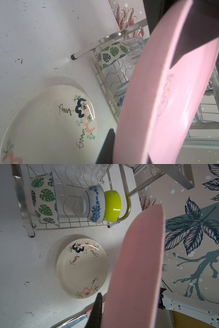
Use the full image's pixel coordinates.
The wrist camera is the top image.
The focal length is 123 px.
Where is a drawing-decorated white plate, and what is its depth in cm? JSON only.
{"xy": [48, 127], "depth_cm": 25.2}
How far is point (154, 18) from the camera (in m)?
0.078
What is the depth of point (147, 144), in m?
0.054
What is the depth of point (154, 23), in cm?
8.1
